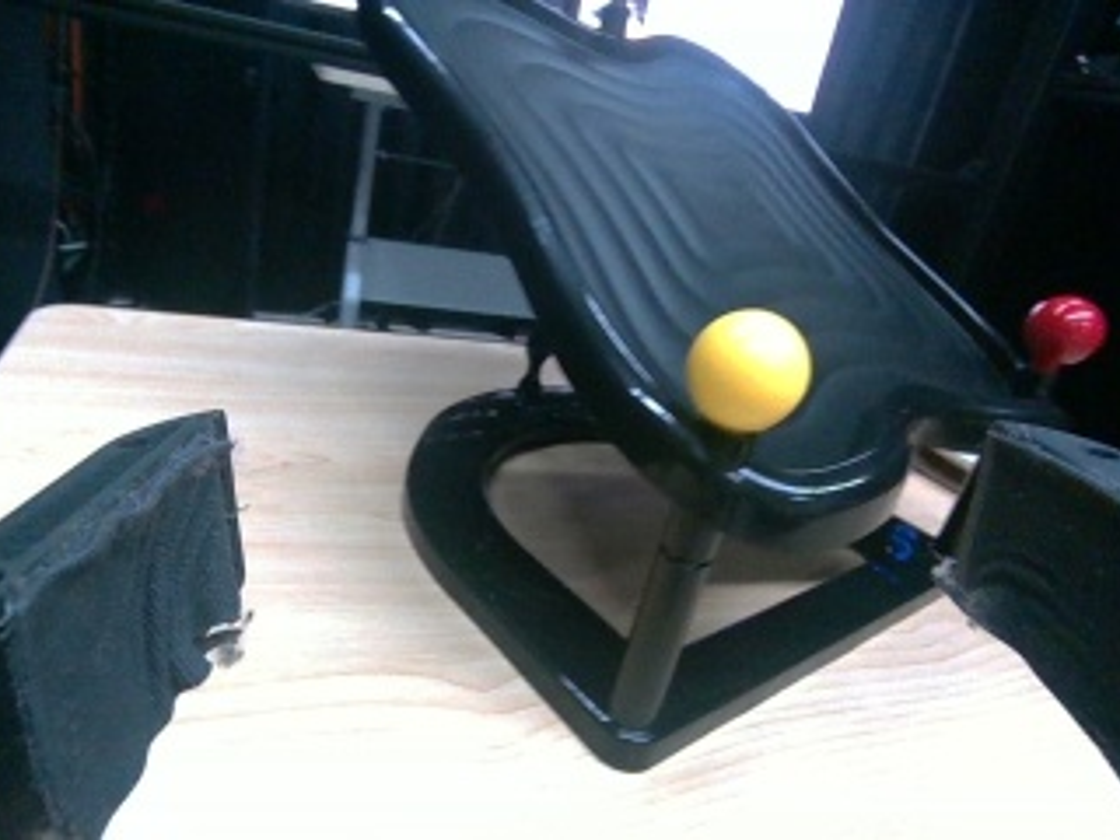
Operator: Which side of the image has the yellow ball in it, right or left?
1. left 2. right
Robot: 2
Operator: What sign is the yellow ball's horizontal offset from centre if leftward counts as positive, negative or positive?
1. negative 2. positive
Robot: 1
